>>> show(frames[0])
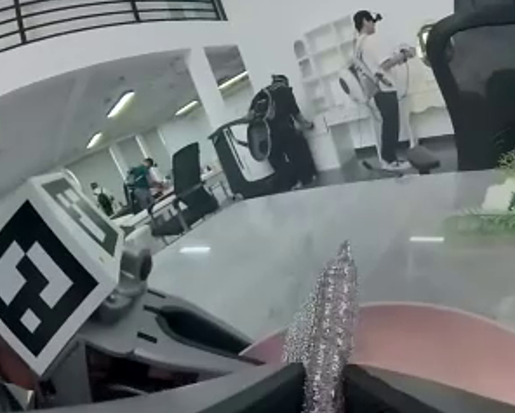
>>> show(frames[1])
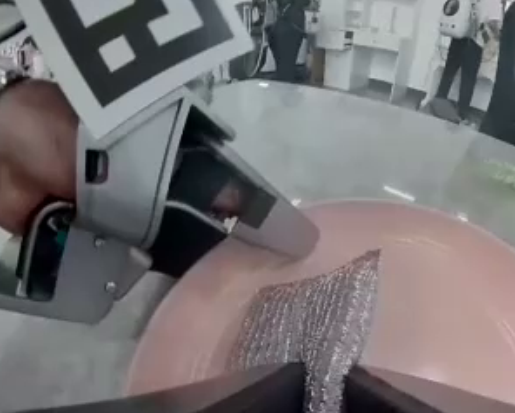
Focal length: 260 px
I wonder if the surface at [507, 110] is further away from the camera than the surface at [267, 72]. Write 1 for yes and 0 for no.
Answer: 0
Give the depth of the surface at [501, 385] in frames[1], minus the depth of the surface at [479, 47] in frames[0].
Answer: -1 ft
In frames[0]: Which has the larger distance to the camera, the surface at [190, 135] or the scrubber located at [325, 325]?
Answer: the surface at [190, 135]
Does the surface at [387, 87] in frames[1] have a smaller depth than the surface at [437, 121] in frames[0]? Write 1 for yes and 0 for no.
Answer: 0
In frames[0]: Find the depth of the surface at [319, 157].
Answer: 12 ft
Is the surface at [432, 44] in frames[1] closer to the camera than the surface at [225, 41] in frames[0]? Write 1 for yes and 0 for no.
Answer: 1
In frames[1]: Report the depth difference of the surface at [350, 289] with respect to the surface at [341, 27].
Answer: -9 ft
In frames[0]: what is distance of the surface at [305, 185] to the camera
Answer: 12 ft
